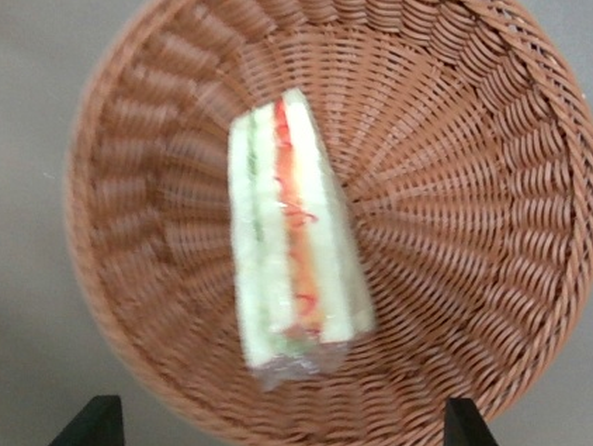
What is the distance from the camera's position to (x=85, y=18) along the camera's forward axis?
13.81 inches

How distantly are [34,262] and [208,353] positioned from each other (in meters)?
0.14

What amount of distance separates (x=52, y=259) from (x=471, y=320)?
11.20 inches

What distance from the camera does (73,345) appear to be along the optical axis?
396 mm

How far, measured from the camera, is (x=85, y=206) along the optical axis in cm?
31.7

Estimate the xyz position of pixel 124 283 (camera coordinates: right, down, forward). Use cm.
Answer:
(-10.4, 3.7, 33.6)

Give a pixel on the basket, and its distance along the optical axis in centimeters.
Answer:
[481,168], 31.5 centimeters

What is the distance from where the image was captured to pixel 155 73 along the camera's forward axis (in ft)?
1.03

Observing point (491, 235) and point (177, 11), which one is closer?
point (177, 11)

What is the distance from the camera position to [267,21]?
0.31 metres

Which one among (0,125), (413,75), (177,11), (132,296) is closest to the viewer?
(177,11)

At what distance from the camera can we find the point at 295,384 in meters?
0.35

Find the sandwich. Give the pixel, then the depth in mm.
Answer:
(294,238), 251 mm

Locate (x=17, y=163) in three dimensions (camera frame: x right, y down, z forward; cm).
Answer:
(-18.7, -3.9, 37.6)

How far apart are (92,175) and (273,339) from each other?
0.15 m

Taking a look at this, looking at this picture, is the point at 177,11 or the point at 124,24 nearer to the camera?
the point at 177,11

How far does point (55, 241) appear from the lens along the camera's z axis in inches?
15.08

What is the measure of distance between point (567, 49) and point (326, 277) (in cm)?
20.3

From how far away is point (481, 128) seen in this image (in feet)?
1.02
